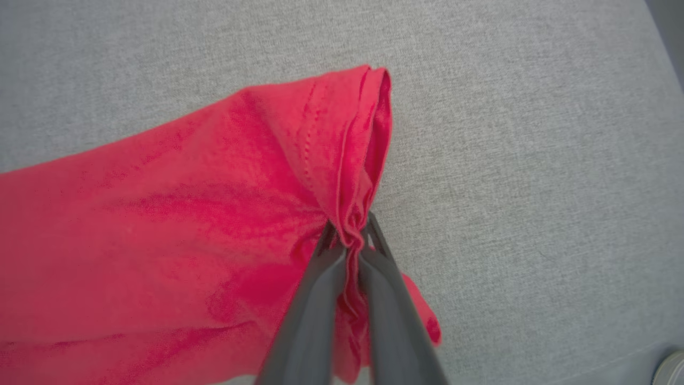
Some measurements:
The nearer to the camera, of the cloth seen at <161, 223> and the spot at pixel <335, 40>, is the cloth seen at <161, 223>.
From the camera's viewpoint, the closer of the spot at pixel <154, 78> and the spot at pixel <210, 306> is the spot at pixel <210, 306>.
From the cloth seen at <161, 223> to the spot at pixel <335, 40> it is 0.134 m.
